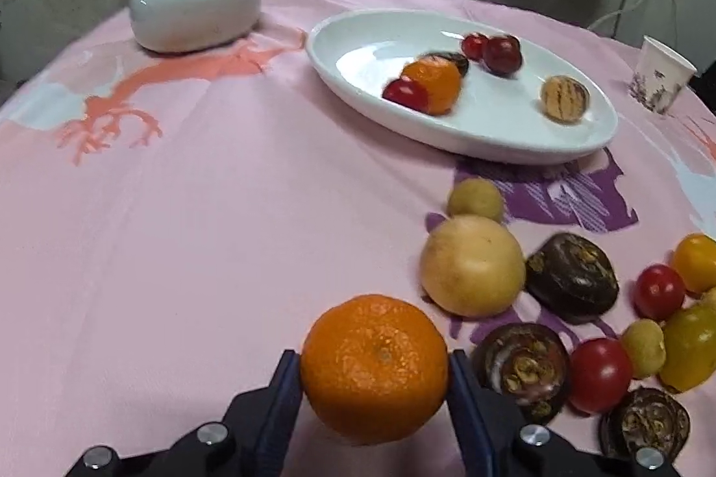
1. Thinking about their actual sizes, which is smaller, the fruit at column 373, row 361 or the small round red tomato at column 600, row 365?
small round red tomato
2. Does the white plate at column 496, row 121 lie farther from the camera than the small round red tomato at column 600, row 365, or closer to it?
farther
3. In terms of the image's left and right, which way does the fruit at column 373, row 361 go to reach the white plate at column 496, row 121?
right
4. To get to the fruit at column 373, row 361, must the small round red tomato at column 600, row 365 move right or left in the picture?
left
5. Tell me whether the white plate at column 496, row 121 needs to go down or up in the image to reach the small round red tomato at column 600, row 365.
down
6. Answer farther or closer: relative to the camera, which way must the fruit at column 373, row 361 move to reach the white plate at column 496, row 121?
farther
